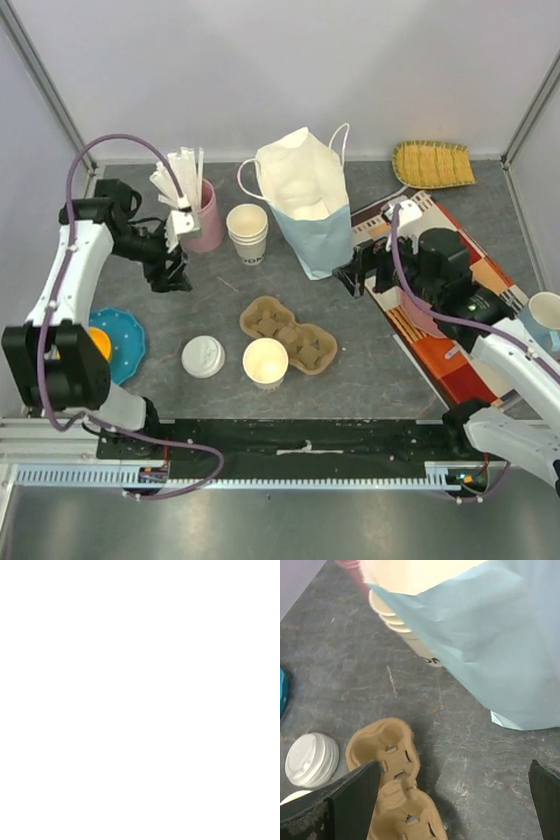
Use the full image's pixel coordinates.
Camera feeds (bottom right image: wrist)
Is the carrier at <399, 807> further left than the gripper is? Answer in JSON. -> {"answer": true}
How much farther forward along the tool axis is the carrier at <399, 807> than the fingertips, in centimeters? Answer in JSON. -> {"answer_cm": 7.4}
